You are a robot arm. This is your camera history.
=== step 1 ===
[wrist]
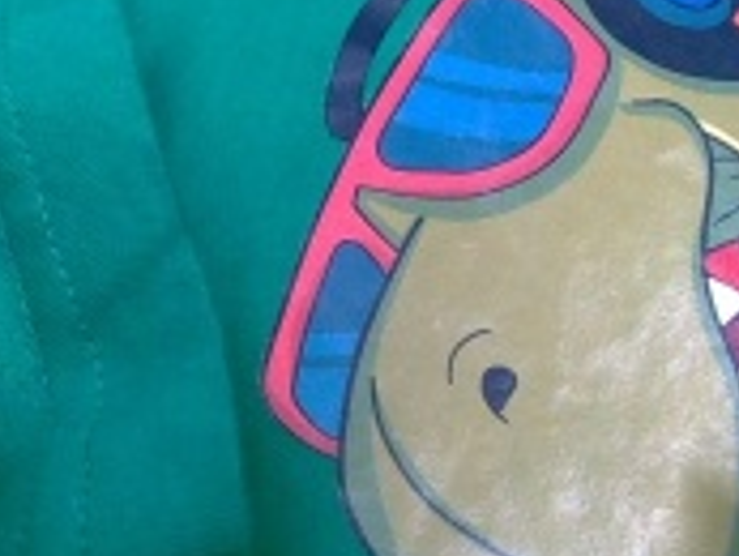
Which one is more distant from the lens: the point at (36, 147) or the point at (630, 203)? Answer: the point at (630, 203)
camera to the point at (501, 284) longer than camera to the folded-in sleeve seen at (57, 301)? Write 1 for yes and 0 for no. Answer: 1
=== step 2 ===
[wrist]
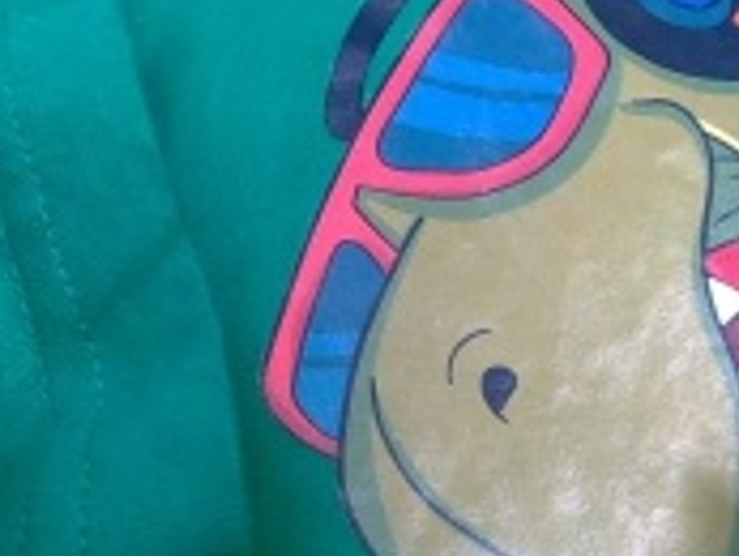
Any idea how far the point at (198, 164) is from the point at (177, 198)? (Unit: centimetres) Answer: about 0.6cm
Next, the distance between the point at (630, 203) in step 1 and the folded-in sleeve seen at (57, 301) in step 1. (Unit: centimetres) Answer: about 7.1cm
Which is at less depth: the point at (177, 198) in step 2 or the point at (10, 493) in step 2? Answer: the point at (10, 493) in step 2
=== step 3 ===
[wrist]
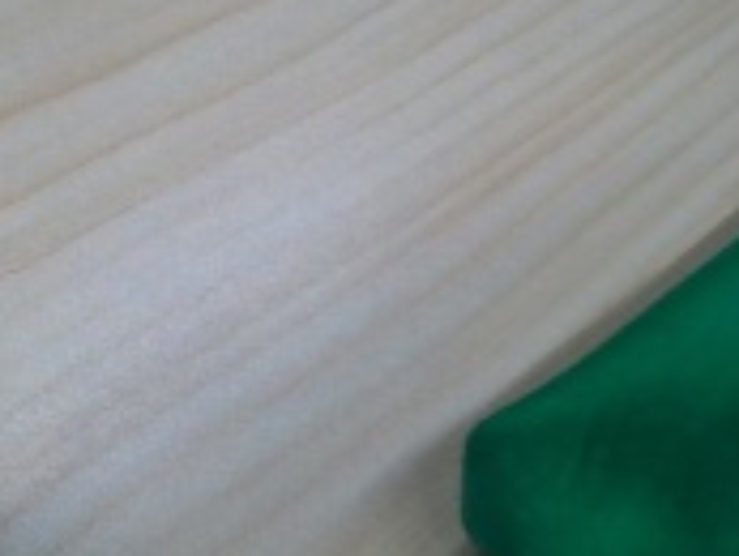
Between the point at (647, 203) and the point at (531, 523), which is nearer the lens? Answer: the point at (531, 523)
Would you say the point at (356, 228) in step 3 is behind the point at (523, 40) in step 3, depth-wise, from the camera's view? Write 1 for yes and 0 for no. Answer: 0
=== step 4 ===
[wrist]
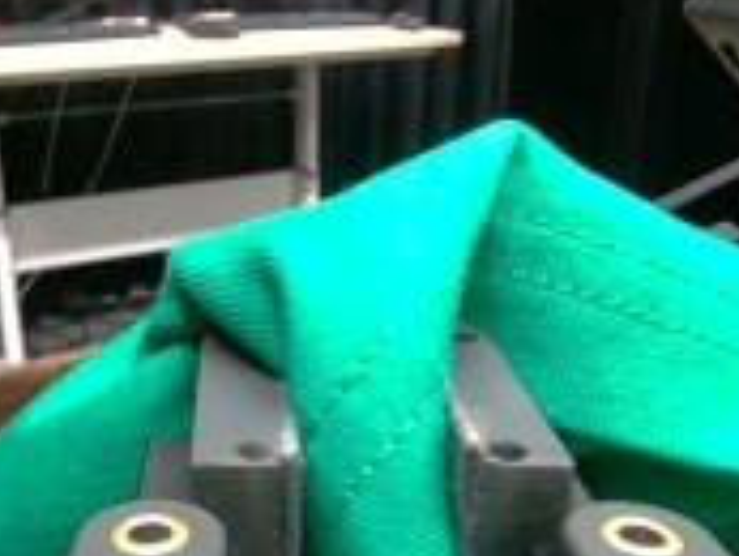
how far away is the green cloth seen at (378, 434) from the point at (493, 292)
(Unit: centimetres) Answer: about 2.9cm
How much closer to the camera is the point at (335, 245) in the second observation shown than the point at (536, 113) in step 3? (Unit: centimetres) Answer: 4.1cm
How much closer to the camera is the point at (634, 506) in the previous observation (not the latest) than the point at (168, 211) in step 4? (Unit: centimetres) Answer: 206.1cm
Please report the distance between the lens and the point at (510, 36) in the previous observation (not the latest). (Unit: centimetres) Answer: about 16.3cm
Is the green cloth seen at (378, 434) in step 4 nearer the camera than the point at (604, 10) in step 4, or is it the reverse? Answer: the green cloth seen at (378, 434) in step 4
